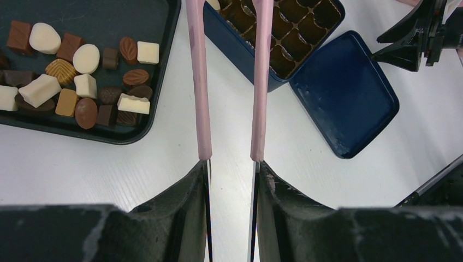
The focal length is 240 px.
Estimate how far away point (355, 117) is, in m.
0.429
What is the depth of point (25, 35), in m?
0.272
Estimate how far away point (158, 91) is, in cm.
30.4
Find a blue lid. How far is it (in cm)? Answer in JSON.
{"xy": [341, 87], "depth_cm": 42.7}
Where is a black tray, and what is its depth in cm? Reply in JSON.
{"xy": [101, 20], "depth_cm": 31.3}
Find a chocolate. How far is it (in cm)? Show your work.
Position in the image: (18, 43)
Edge pixels: (19, 53), (25, 22)
Size in pixels = √((25 − 19)² + (53 − 22)²) = 32 px
Actual size ≈ 3.6 cm
Depth = focal length × actual size / size in pixels = 240 × 3.6 / 32 = 27.0 cm
